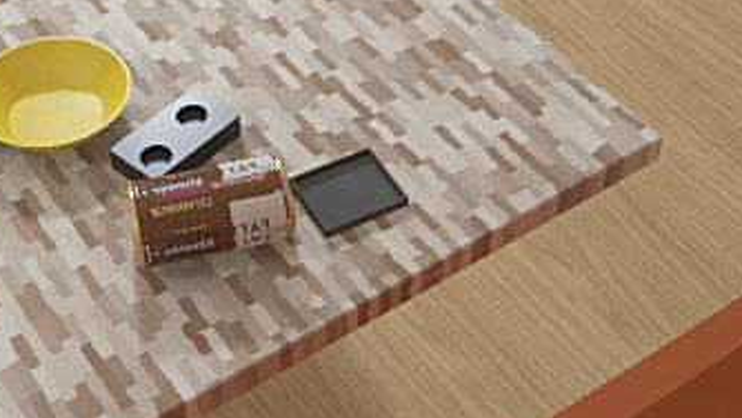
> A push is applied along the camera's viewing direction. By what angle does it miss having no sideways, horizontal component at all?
roughly 42 deg
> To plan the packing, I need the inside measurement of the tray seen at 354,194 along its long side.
roughly 7.1 centimetres
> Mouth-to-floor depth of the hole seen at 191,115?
roughly 1.0 centimetres
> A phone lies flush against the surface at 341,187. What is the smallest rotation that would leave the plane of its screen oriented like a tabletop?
roughly 0 deg
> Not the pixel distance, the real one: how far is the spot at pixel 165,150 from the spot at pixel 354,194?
roughly 15.9 centimetres
